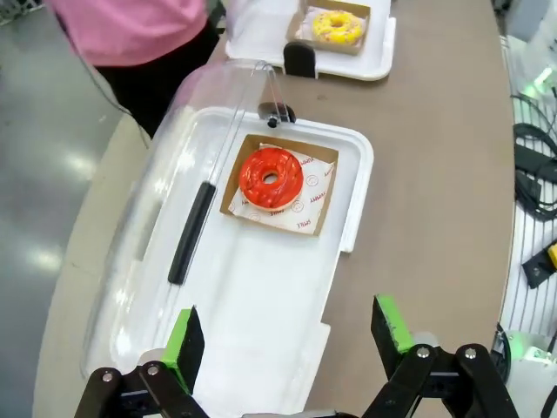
<question>can you tell me if the red-glazed donut @ (273, 196) is down or up from the yellow donut @ (337, 26) in the picture?</question>
<answer>down</answer>
<question>Check this for me: is the red-glazed donut @ (273, 196) wider than 0.04 metres?</question>
<answer>yes</answer>
